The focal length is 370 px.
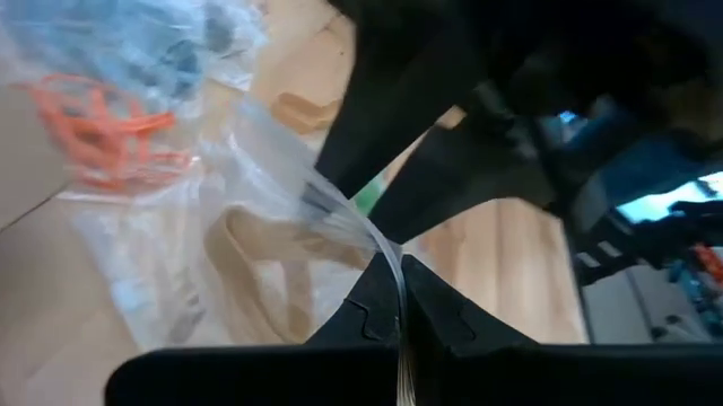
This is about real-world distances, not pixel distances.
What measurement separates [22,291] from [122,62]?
6.06 inches

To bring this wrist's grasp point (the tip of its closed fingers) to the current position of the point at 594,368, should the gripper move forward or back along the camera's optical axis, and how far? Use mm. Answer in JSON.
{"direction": "back", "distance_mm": 74}

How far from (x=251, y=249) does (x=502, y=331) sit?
0.20 m

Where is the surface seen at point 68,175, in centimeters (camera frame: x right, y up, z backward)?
(-16.9, 1.8, -20.7)

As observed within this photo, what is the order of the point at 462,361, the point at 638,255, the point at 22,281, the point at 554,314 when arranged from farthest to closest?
the point at 638,255
the point at 554,314
the point at 22,281
the point at 462,361

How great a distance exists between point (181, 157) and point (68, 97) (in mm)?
73

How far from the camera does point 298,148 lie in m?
0.33

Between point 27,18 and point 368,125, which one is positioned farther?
point 27,18

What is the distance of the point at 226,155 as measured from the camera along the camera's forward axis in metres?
0.28

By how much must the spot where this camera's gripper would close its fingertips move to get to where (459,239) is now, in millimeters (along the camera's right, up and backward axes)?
(92, -17, -286)

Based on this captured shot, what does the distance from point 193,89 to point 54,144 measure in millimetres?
101

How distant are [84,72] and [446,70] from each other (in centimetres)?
24.2

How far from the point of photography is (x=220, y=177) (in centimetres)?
26.4

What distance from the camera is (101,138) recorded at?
0.742 feet

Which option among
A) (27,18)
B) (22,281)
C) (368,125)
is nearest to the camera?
(368,125)

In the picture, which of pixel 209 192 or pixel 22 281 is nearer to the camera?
pixel 22 281

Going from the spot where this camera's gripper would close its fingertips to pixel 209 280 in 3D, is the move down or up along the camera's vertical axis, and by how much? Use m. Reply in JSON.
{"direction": "down", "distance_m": 0.025}

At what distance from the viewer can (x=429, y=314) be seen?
0.225 ft

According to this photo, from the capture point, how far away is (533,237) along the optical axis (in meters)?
0.50

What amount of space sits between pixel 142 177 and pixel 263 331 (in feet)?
0.41

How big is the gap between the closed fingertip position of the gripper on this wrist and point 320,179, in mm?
46

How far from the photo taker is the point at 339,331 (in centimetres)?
6.1

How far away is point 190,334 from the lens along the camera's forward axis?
196 mm

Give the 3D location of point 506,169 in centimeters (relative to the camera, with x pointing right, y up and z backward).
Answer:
(5.6, 1.5, -14.5)

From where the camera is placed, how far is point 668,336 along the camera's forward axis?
2.46 meters

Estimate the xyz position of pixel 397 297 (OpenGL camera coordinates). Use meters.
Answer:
(0.007, -0.019, -0.076)

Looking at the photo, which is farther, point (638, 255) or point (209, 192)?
point (638, 255)
